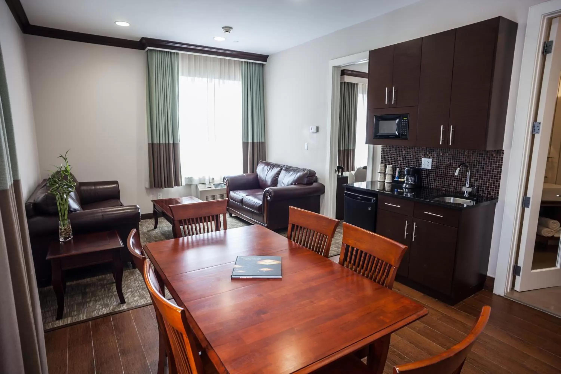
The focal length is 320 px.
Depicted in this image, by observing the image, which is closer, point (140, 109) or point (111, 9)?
point (111, 9)

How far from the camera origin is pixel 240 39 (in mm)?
4891

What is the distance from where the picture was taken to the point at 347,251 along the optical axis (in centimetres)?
221

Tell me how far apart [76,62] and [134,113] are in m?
1.02

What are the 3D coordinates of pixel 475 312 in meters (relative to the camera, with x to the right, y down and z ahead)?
(1.63, 1.05, 2.68)

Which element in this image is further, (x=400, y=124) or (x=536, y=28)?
(x=400, y=124)

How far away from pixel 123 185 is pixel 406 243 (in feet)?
14.5

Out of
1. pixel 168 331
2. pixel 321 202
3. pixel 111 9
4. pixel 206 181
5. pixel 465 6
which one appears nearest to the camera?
pixel 168 331

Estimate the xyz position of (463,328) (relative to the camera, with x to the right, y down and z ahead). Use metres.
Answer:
(1.41, 1.09, 2.46)

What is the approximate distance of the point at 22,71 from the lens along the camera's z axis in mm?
3918

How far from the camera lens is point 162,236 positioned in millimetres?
4555

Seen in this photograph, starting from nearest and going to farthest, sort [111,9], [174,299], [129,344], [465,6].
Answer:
[174,299] < [129,344] < [465,6] < [111,9]

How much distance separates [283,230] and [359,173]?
6.32 feet

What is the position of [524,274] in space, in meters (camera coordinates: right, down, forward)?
(2.21, 0.80, 2.91)

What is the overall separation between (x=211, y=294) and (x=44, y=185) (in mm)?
3204

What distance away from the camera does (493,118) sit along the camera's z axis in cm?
267

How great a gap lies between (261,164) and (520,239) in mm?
4022

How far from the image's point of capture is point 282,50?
5.61 meters

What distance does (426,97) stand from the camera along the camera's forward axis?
3.03 metres

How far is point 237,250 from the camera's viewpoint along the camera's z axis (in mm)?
1955

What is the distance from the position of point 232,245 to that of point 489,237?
8.00 ft

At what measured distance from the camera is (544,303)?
279cm

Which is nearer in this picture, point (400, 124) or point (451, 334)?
point (451, 334)
